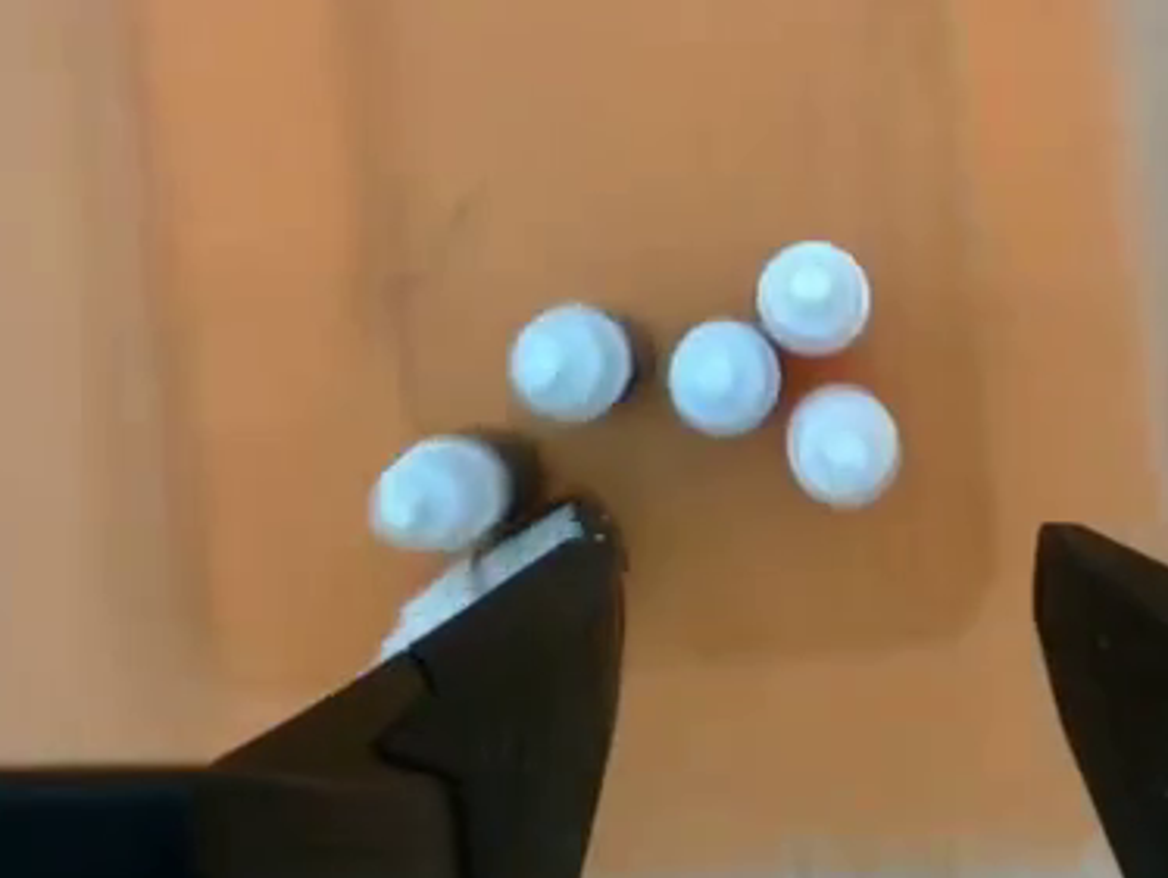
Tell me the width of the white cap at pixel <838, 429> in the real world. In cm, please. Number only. 1.8
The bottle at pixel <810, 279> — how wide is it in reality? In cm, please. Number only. 1.9
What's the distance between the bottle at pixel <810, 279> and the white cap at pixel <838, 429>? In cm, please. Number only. 2.5
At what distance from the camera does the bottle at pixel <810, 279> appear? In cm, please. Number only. 16.6
